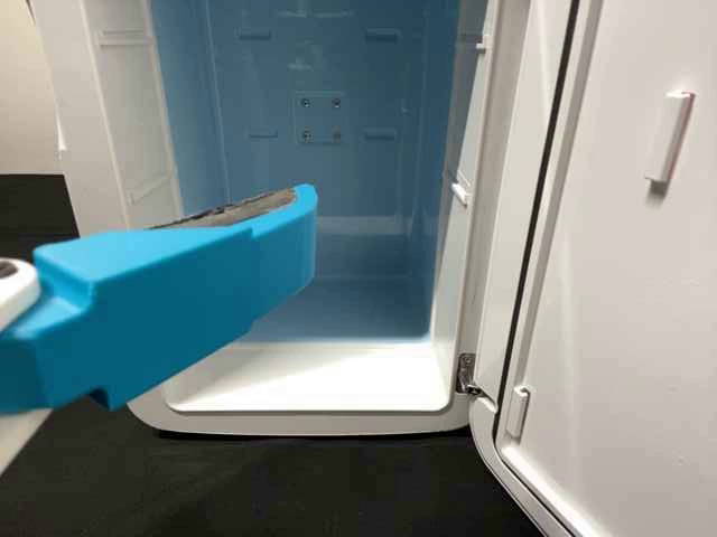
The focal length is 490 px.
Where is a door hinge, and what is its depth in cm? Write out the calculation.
Position in the image: (466, 360)
Endpoints: (468, 354), (468, 393)
Span in pixels = 393 - 354 = 39 px
Real span ≈ 2.7 cm
Distance = focal length × real span / span in pixels = 490 × 2.7 / 39 = 33.9 cm
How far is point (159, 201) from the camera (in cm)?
34.8
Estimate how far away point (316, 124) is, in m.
0.456
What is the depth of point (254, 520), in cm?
31.9
